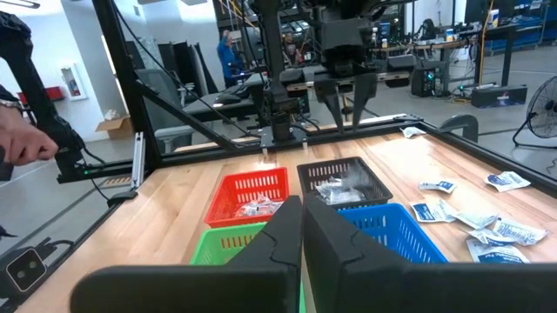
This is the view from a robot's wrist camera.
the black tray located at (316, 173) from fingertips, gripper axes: 5.7 centimetres to the right, 14.1 centimetres down, 35.1 centimetres forward
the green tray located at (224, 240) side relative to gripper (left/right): left
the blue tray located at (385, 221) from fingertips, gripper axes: 11.8 centimetres to the right, 13.1 centimetres down, 18.8 centimetres forward
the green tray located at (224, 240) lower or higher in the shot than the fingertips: lower
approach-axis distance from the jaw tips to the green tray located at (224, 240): 18.7 centimetres
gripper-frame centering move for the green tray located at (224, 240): 7.3 centimetres to the left, 15.7 centimetres down
